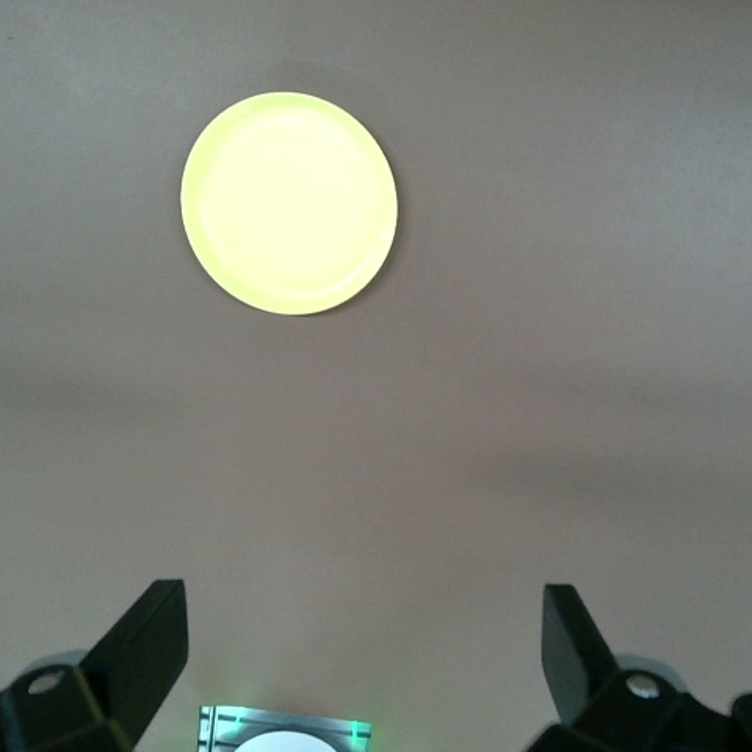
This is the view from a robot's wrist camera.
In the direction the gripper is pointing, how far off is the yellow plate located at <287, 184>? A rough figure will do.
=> 39 centimeters.
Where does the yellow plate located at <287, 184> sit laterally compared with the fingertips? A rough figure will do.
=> Left: 9 centimeters.
